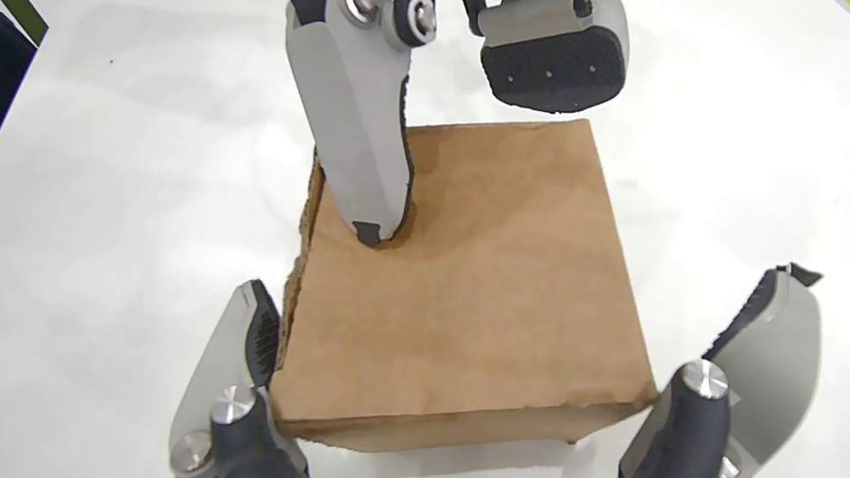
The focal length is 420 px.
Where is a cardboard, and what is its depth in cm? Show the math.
Position in the image: (494, 321)
Edges: (285, 295), (628, 277)
Size in the image = sqrt((628 - 285)^2 + (295 - 277)^2) = 343 px
Actual size: about 7.9 cm
Depth = focal length * actual size / size in the image = 420 * 7.9 / 343 = 9.7 cm
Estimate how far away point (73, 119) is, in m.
0.248
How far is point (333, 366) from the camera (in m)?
0.086
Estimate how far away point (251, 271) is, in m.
0.194
